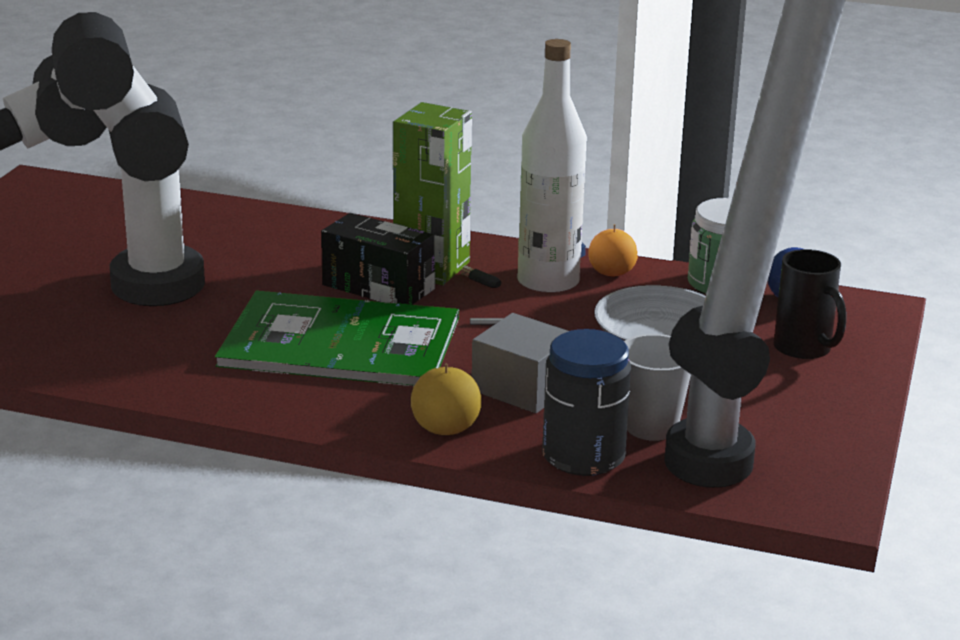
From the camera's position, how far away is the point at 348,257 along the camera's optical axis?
209.7 cm

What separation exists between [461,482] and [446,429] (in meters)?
0.06

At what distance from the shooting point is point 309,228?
2281 mm

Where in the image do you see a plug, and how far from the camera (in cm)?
[481, 277], 214.0 cm

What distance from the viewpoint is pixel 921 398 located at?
12.342 feet

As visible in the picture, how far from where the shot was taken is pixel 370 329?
2.01 m

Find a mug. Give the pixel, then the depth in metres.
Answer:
[809, 304], 1.962 metres

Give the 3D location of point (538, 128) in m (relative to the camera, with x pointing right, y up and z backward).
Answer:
(0.068, 0.223, -2.051)

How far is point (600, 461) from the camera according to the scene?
1.76 meters

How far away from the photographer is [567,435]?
5.727ft

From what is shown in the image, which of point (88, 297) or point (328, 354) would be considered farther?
point (88, 297)

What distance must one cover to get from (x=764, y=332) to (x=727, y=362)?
0.37 meters

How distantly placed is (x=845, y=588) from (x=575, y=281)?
125.8 centimetres

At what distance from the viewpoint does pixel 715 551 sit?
324.7cm

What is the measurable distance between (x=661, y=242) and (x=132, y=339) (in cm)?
171.3

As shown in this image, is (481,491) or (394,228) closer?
(481,491)

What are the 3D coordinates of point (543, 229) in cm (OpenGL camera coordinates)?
(7.5, 10.7, -209.5)

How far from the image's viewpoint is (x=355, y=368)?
1.93m

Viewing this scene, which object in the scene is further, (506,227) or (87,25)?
(506,227)
